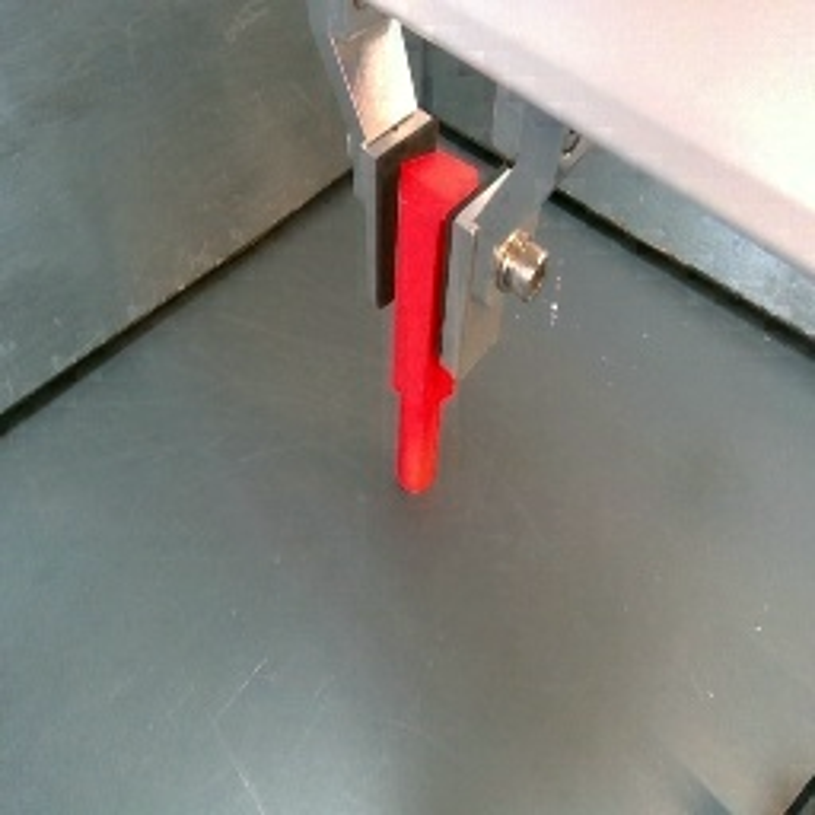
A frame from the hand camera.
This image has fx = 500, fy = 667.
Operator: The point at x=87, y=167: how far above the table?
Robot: 4.9 cm
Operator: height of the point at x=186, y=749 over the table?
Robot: 0.0 cm
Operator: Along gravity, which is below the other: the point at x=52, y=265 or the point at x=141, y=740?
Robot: the point at x=141, y=740
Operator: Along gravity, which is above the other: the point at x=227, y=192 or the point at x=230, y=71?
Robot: the point at x=230, y=71
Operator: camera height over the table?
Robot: 16.8 cm
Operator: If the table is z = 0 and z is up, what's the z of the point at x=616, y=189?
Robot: 1.7 cm
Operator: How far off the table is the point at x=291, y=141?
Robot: 2.6 cm
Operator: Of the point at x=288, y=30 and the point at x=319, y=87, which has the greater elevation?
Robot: the point at x=288, y=30
